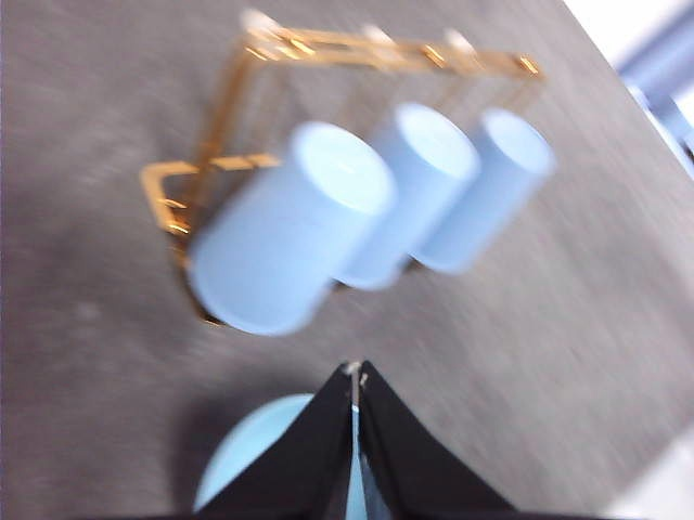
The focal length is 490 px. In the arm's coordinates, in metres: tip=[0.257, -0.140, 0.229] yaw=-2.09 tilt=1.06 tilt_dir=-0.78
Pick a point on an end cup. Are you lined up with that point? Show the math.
End cup: pixel (287, 244)
Spot straight below the gripper: (201, 518)
Gap right in the image ≈ 0.000 m
Gap up in the image ≈ 0.105 m
Image right, in the arm's axes = (cos(yaw), sin(yaw)) = (cos(-2.09), sin(-2.09)) = (-0.496, -0.868)
Image up, in the arm's axes = (-sin(yaw), cos(yaw)) = (0.868, -0.496)
Move = gap right × image right + gap up × image up = 0.000 × (-0.496, -0.868) + 0.105 × (0.868, -0.496) = (0.091, -0.052) m
New position = tip + move = (0.257, -0.140) + (0.091, -0.052) = (0.348, -0.192) m
Length of the move = √(0.091² + (-0.052)²) = 0.105 m
Lined up (within 0.02 m)? 0.105 ≥ 0.02, so no
